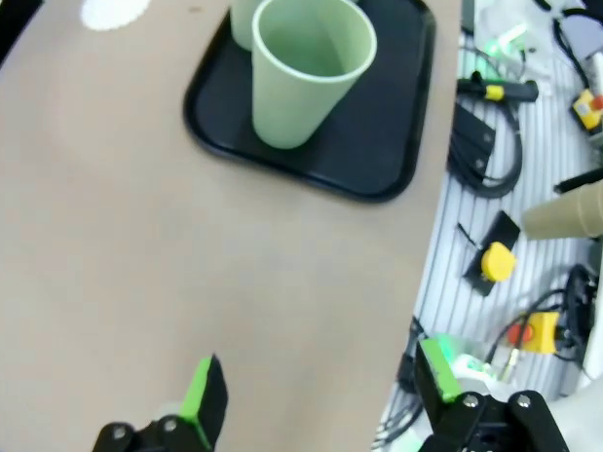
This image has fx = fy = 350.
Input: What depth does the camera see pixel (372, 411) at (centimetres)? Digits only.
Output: 35.0
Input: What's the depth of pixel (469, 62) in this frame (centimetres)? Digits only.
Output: 63.1
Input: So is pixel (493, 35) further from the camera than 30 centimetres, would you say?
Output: Yes
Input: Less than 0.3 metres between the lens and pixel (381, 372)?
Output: No
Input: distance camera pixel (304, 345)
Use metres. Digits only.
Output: 0.347
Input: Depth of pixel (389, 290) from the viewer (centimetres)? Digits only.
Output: 37.1
